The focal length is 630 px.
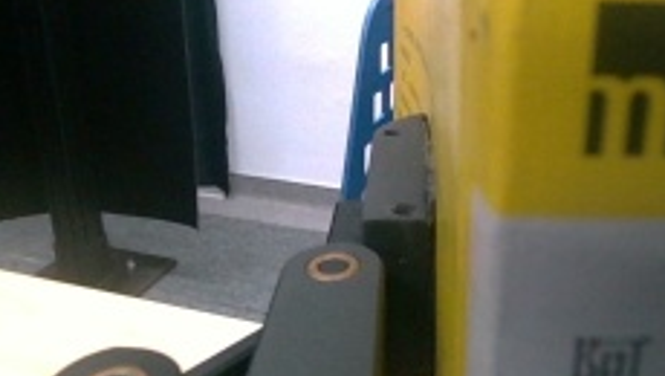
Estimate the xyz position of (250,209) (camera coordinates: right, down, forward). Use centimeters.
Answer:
(-25.0, 6.4, 205.4)

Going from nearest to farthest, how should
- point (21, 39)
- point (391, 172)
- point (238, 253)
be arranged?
point (391, 172) → point (21, 39) → point (238, 253)

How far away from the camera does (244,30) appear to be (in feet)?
6.143

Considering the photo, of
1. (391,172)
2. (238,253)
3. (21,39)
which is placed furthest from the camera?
(238,253)

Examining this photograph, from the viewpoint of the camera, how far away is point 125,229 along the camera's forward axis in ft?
6.512

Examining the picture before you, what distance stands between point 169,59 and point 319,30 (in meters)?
0.500

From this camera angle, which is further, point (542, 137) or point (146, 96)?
point (146, 96)

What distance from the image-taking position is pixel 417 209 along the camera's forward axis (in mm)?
80

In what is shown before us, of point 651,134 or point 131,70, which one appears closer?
point 651,134

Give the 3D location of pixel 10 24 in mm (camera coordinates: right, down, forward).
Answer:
(-694, -360, 1449)

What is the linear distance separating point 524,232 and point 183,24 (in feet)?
4.691

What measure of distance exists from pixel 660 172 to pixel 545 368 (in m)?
0.016

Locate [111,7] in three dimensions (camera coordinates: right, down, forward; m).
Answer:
(-0.474, -0.395, 1.414)

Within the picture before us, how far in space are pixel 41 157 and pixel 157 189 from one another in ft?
0.900

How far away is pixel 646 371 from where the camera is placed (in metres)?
0.042

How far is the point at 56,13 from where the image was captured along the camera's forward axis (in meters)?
1.422

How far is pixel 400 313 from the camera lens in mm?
82

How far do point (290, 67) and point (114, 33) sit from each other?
1.811 ft

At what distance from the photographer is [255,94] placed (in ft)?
6.374

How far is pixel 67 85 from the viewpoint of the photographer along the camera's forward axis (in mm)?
1494

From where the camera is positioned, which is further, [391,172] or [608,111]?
[391,172]

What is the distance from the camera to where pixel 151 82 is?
1465mm
